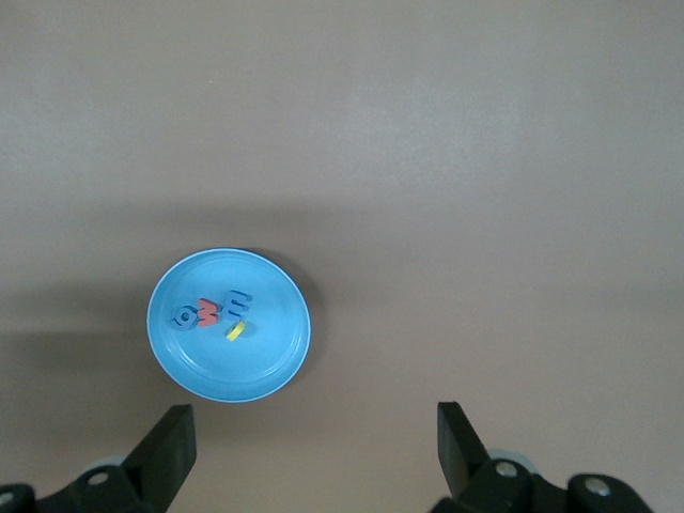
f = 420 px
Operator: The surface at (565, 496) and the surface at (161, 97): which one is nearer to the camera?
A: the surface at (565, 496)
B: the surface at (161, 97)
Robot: A
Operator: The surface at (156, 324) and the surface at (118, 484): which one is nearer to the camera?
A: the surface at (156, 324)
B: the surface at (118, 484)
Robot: B
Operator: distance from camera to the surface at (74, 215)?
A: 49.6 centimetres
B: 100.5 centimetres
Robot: A
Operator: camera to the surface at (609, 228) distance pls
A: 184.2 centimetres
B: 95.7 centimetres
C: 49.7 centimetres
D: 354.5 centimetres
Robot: C
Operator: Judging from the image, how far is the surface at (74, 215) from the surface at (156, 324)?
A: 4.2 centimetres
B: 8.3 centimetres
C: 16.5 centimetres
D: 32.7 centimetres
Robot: C
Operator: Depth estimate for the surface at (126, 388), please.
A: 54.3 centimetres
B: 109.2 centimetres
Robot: A
